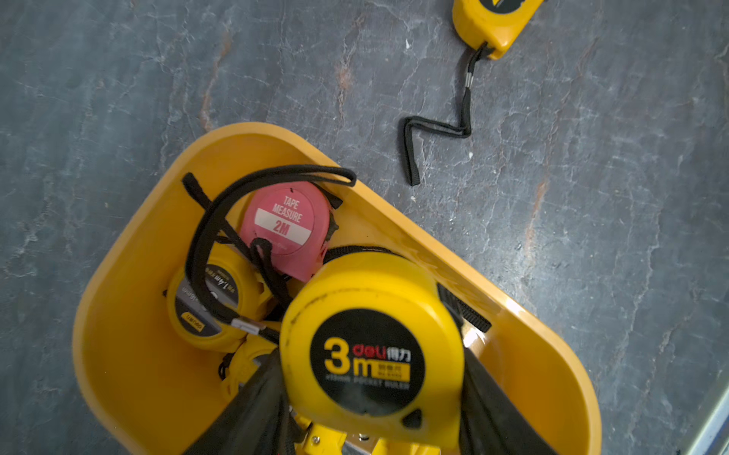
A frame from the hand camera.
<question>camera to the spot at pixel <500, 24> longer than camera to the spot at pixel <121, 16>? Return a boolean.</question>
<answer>false</answer>
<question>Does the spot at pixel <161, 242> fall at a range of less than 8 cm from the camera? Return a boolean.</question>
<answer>false</answer>
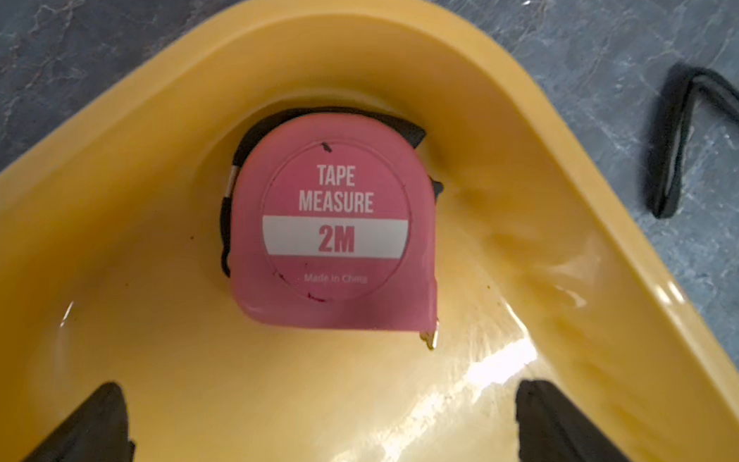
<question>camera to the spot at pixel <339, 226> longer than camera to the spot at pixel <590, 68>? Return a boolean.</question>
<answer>false</answer>
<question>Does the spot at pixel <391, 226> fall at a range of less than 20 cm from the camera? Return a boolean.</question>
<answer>true</answer>
